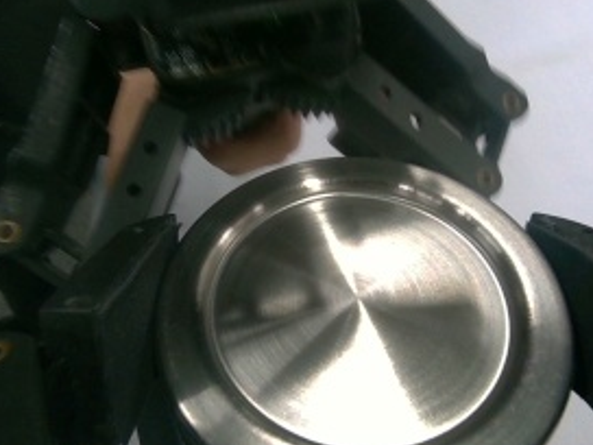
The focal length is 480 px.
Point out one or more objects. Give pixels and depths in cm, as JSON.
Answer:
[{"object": "lid", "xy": [360, 319], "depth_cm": 7.4}]

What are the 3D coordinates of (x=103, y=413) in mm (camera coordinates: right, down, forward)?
(-26, 26, 65)

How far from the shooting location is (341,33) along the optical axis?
10.7 cm

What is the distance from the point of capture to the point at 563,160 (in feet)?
1.068

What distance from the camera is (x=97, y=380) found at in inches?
2.53

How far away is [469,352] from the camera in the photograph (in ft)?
0.236

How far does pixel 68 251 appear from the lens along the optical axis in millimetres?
110

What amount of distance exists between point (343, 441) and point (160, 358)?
0.030 metres

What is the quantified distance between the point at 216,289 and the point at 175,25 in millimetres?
58

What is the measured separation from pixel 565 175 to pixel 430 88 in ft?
0.790

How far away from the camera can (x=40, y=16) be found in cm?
19.2

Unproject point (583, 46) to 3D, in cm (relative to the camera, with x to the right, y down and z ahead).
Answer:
(25.0, -15.3, 40.1)

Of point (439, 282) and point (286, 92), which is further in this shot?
point (286, 92)

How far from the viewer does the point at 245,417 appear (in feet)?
0.223

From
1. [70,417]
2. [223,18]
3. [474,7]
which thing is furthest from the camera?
[474,7]

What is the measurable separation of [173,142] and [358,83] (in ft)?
0.151

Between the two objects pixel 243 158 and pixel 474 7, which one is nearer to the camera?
pixel 243 158

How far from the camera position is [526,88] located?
0.373m
